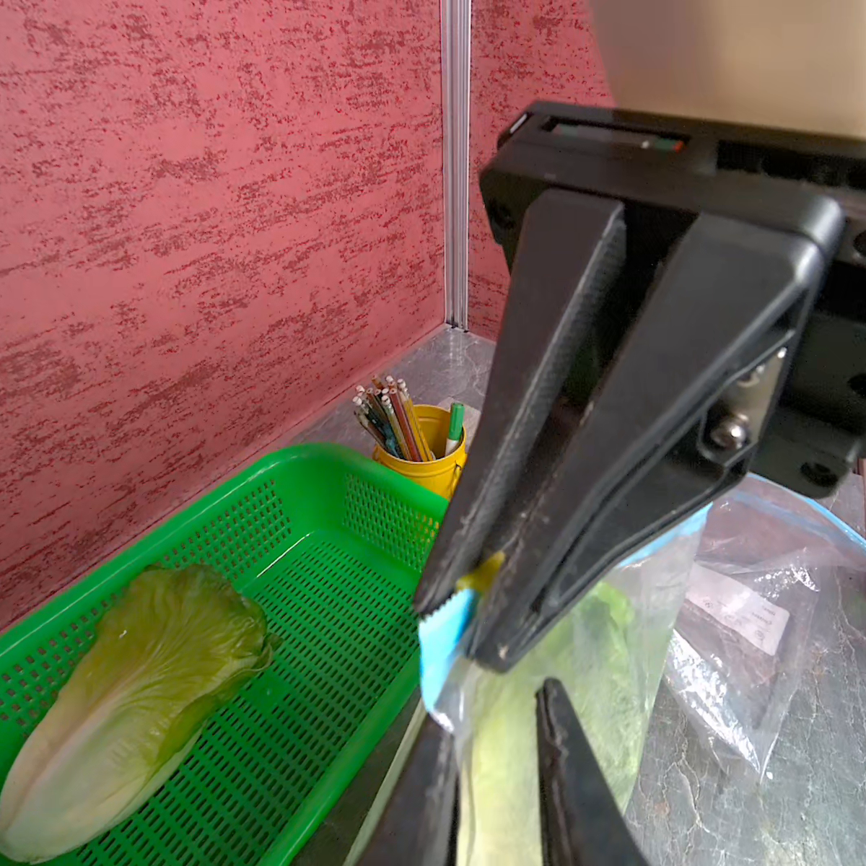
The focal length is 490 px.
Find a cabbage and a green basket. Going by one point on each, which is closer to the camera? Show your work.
Cabbage: pixel (185, 641), depth ≈ 35.3 cm
Green basket: pixel (315, 530), depth ≈ 54.4 cm
Depths: 35.3 < 54.4
Answer: cabbage
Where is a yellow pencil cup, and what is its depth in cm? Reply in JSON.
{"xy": [435, 473], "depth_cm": 49.3}
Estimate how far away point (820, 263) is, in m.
0.076
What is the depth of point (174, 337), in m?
0.516
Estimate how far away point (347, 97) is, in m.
0.611
